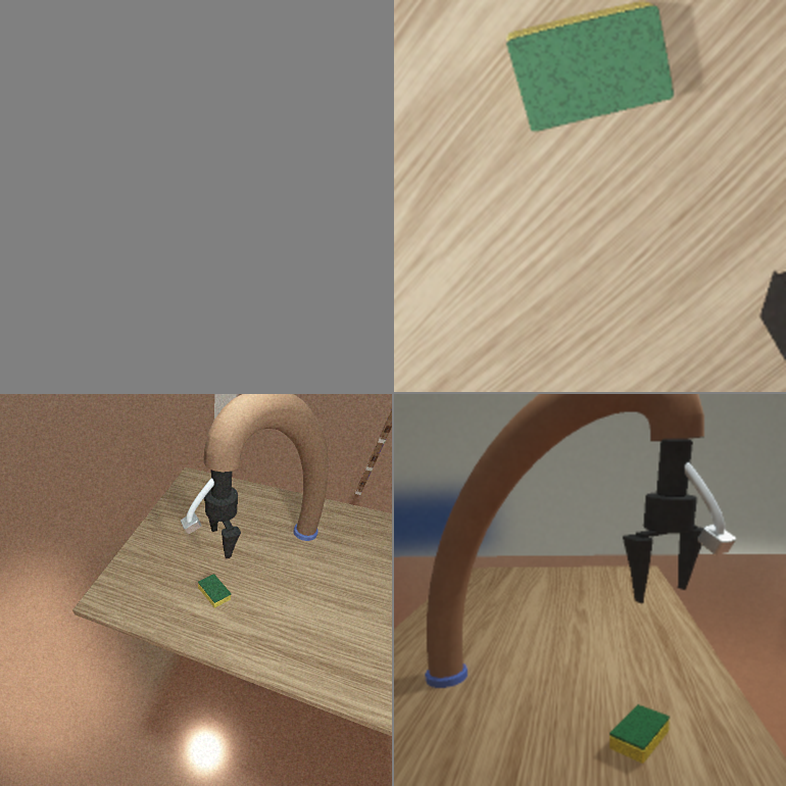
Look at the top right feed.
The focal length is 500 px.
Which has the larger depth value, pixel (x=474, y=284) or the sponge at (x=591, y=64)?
pixel (x=474, y=284)
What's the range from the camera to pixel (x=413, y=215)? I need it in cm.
39.1cm
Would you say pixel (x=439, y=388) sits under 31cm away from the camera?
nope
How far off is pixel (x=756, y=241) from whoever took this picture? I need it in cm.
44.8cm
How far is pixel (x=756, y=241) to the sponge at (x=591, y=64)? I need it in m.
0.240m
